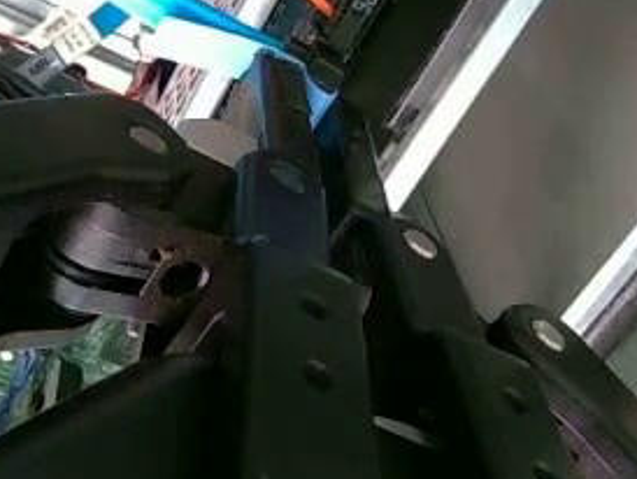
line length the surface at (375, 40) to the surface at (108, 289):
76 mm.
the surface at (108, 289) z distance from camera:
108 mm.
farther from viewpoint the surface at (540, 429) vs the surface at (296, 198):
The surface at (296, 198).
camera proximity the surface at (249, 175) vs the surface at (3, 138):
The surface at (3, 138).
